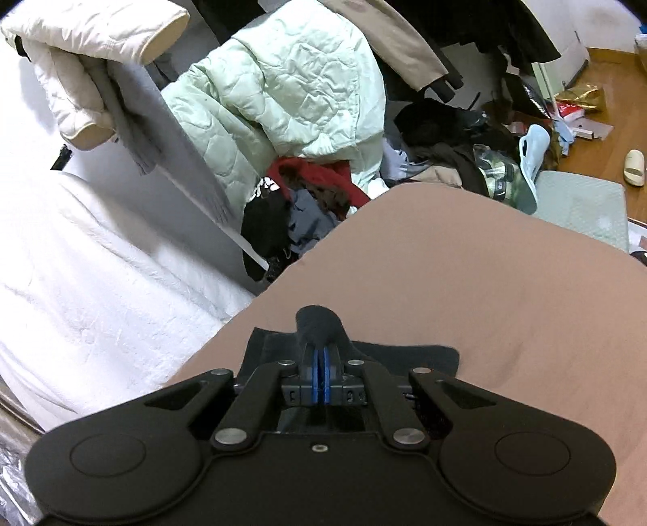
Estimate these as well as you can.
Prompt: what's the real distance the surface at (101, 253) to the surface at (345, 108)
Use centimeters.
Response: roughly 67.5 cm

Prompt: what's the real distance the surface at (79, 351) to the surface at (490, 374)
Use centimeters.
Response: roughly 83.6 cm

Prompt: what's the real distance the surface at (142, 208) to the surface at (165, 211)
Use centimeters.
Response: roughly 6.6 cm

